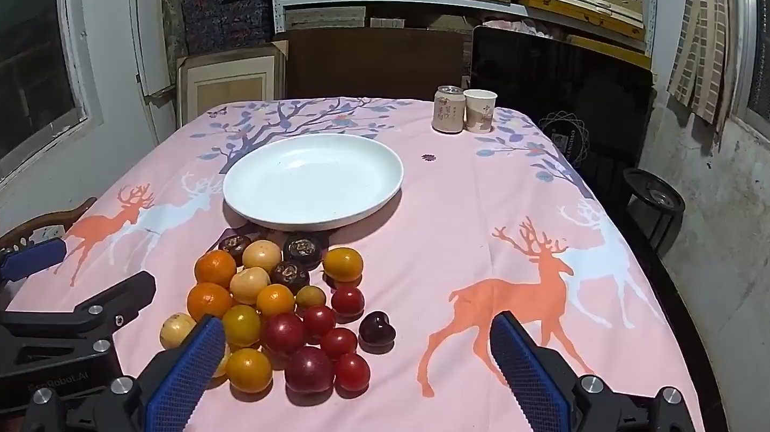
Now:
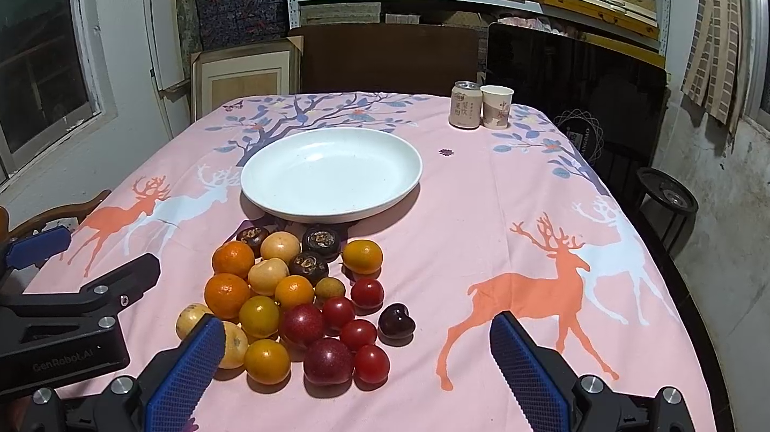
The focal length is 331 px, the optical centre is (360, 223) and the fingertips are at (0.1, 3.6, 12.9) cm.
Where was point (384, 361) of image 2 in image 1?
[365, 369]
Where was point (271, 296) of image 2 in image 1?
[253, 305]
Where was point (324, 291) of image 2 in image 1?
[304, 299]
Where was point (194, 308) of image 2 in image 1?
[177, 318]
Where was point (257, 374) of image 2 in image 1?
[239, 383]
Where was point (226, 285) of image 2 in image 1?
[208, 294]
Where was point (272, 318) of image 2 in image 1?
[254, 327]
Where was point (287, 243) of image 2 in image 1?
[268, 251]
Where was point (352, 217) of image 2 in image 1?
[333, 225]
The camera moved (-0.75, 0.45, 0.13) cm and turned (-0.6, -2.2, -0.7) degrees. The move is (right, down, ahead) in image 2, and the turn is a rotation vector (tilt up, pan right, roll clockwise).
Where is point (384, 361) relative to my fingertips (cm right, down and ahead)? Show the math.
In image 1: (365, 369)
Lens distortion: small
Corrected for the turn = (365, 369) rotated by (0.6, 2.2, 0.7) degrees = (376, 365)
Disparity in x = 376 - 384 = -8 px, too small to triangulate
Estimated depth ≈ 23.7 cm
Right of the camera ≈ 1.9 cm
Down from the camera ≈ 10.6 cm
From the fingertips = (right, down, depth) - fingertips = (1.9, 10.6, 23.7) - (0.1, 3.6, 12.9) = (1.8, 7.0, 10.8) cm
Between the fingers? no
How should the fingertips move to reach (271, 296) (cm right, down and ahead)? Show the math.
In image 1: (253, 305)
Lens distortion: small
Corrected for the turn = (253, 305) rotated by (0.6, 2.2, 0.7) degrees = (266, 299)
Disparity in x = 266 - 271 = -5 px, too small to triangulate
Estimated depth ≈ 30.6 cm
Right of the camera ≈ -8.5 cm
Down from the camera ≈ 7.0 cm
From the fingertips = (right, down, depth) - fingertips = (-8.5, 7.0, 30.6) - (0.1, 3.6, 12.9) = (-8.6, 3.4, 17.7) cm
Between the fingers? no
